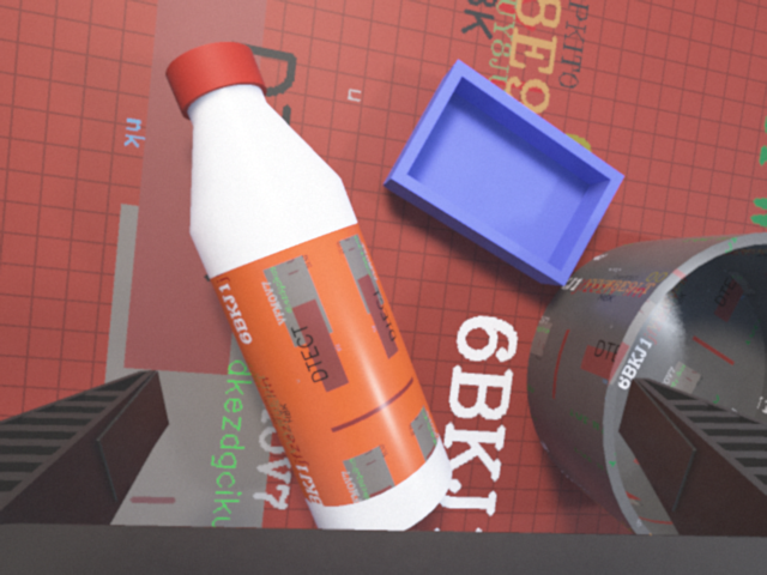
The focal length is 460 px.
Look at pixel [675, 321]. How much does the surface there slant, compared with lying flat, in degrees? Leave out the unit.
0
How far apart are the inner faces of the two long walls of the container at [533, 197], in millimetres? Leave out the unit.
45
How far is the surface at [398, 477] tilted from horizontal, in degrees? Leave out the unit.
14
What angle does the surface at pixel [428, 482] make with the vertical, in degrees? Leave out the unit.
55
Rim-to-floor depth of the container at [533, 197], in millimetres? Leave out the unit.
15
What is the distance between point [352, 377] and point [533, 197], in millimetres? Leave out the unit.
120
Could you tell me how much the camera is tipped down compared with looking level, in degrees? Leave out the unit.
79
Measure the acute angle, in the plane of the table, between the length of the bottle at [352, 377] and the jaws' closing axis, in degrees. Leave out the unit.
68
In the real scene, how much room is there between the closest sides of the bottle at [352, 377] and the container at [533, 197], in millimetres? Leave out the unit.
21
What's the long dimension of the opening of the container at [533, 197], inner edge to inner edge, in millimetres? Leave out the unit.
78
